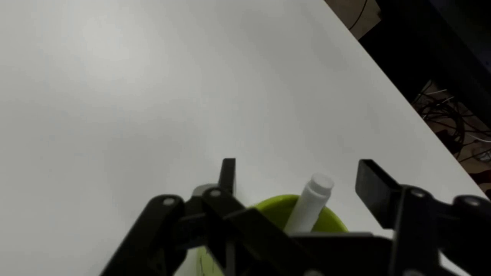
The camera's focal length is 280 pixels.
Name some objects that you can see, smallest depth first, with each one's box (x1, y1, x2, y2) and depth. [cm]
white marker: [284, 173, 334, 234]; 14.9 cm
green cup: [196, 195, 348, 276]; 17.2 cm
black monitor: [360, 0, 491, 127]; 36.9 cm
black cable: [418, 99, 466, 158]; 125.3 cm

